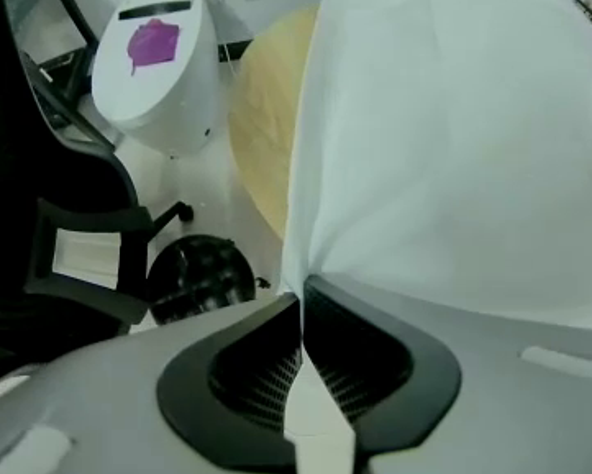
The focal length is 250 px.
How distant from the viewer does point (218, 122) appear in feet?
3.360

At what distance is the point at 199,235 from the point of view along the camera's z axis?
2.507 ft

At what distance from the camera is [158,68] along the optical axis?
1.851 feet

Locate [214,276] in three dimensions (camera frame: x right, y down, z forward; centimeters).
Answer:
(-23.5, 12.0, 72.4)

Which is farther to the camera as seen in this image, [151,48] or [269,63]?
[151,48]

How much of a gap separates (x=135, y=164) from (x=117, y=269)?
79.8cm

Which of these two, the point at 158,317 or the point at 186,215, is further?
the point at 186,215

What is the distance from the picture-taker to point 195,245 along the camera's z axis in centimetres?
74.1

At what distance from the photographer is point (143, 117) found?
0.579 m

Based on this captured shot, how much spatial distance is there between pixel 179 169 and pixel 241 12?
0.800 meters

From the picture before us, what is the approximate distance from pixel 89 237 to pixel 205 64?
68.4cm

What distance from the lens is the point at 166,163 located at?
991 millimetres

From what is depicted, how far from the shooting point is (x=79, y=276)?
1.055ft

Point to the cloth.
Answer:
(478, 127)

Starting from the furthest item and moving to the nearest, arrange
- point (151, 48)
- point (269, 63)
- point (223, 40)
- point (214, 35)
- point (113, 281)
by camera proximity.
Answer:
point (223, 40) > point (214, 35) > point (151, 48) > point (113, 281) > point (269, 63)

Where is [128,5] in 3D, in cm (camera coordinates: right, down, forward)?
(-65.0, -80.1, 54.3)

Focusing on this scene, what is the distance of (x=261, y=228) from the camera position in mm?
975

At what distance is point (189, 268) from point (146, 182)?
52.8 cm
